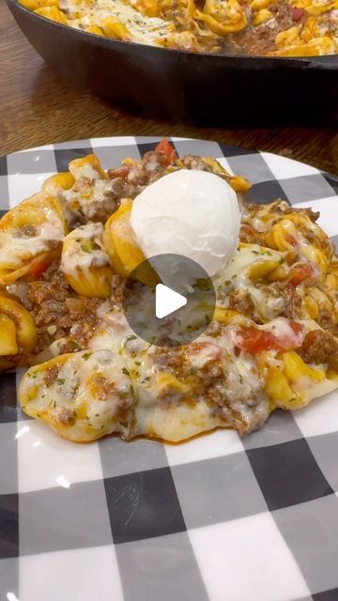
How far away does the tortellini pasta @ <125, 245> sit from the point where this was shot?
Approximately 35.5 centimeters.
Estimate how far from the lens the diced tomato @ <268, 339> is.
Around 34.9 centimeters.
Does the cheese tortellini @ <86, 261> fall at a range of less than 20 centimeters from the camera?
no
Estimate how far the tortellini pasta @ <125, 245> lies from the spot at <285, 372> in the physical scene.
I get 7.2 centimeters.
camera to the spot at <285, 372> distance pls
Maybe 34.3 centimeters.
